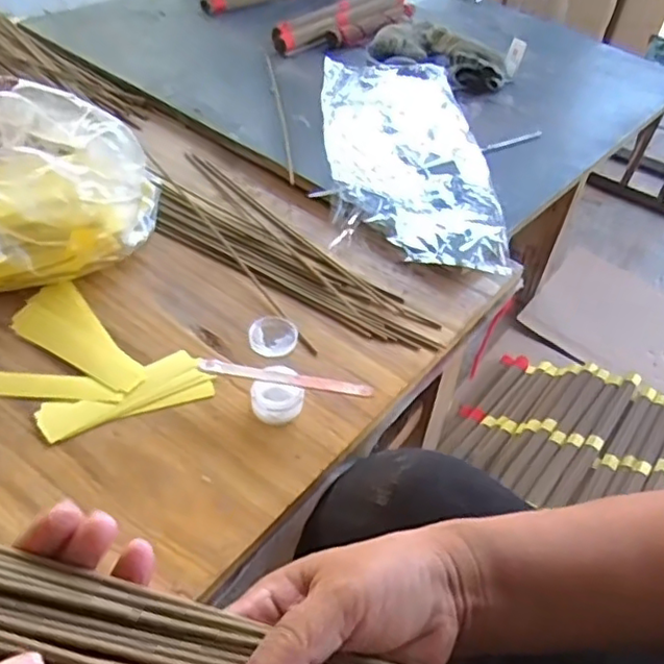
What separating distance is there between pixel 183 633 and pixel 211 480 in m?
0.19

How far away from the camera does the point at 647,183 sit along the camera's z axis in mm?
1618

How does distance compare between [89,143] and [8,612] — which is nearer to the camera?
[8,612]

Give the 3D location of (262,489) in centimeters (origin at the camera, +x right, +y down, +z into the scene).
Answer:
(-4.4, 10.2, 43.1)

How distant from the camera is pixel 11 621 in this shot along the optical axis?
0.756 feet

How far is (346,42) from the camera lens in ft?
3.03

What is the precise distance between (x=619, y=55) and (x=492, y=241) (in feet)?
1.94

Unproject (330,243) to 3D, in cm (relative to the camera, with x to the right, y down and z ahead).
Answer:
(0.0, -8.2, 61.0)

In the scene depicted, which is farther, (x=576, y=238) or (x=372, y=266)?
(x=576, y=238)

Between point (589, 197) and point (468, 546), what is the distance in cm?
136.4

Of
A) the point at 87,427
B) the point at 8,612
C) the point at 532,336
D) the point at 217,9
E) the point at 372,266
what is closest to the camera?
the point at 8,612

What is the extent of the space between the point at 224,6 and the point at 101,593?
89.9cm

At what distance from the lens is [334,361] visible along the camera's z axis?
0.52 meters

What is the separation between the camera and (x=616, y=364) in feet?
3.75

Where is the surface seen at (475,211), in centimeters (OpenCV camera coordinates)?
(14.3, -11.9, 64.2)

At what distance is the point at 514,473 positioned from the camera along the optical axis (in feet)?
2.84

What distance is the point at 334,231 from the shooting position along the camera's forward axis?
2.076 ft

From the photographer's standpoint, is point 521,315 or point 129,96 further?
point 521,315

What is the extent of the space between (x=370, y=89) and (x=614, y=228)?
2.949 feet

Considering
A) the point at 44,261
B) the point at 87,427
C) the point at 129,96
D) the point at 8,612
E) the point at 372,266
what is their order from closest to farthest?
the point at 8,612, the point at 87,427, the point at 44,261, the point at 372,266, the point at 129,96

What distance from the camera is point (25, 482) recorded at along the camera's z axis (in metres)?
0.42

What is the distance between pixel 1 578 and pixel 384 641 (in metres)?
0.14

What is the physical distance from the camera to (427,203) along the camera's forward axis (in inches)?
25.23
